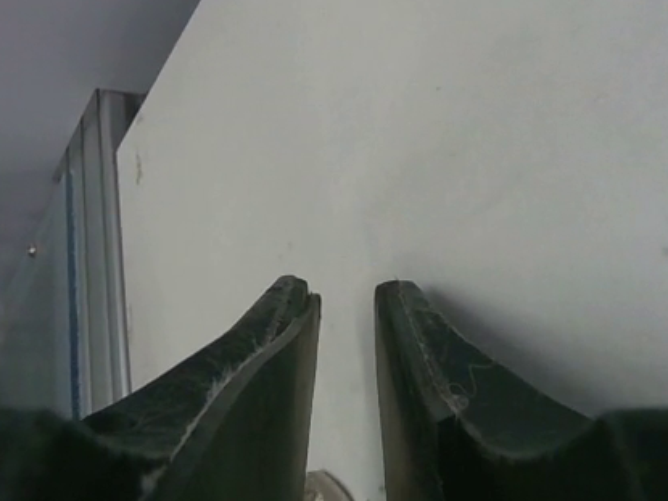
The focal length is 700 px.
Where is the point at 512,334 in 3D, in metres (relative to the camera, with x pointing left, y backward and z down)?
(-0.031, -0.122, 0.015)

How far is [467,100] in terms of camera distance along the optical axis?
13.7 centimetres

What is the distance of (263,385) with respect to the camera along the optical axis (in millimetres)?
87

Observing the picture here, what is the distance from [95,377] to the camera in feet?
1.02

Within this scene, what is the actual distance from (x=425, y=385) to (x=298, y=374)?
0.04 metres

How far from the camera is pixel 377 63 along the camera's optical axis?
164 millimetres

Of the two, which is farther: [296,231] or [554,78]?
[296,231]

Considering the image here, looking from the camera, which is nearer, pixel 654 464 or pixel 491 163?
pixel 654 464

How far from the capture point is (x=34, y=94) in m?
0.37

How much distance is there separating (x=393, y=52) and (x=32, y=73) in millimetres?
262

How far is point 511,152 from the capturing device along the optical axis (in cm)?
12.6

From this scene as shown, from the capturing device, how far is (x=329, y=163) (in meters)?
0.18

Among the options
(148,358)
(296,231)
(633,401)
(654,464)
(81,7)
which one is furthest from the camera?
(81,7)

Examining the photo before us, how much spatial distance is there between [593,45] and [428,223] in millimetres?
48

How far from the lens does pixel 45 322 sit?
0.39m

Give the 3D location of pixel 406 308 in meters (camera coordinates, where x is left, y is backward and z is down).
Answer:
(-0.012, -0.116, 0.009)

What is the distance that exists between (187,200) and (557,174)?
6.51 inches

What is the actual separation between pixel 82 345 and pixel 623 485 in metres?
0.32

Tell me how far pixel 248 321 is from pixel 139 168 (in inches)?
8.29

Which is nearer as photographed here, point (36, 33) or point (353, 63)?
point (353, 63)

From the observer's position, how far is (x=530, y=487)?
4.1cm

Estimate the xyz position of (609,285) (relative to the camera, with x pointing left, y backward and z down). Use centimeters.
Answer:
(-4.3, -10.7, 0.5)

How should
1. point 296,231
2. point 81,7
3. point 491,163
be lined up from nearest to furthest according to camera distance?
point 491,163
point 296,231
point 81,7
